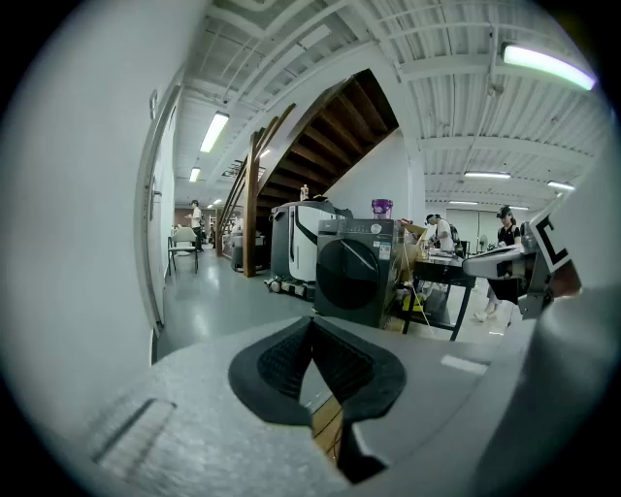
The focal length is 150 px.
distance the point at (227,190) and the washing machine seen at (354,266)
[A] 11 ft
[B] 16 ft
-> [B]
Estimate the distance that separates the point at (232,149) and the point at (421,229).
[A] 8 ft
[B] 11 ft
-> [B]
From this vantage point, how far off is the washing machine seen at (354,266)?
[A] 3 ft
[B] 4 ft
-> [A]
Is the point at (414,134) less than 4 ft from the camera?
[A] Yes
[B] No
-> [B]
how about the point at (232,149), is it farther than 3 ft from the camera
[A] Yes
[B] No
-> [A]
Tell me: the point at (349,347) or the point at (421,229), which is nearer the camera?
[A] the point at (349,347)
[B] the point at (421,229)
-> [A]
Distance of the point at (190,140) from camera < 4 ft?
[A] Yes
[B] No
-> [B]
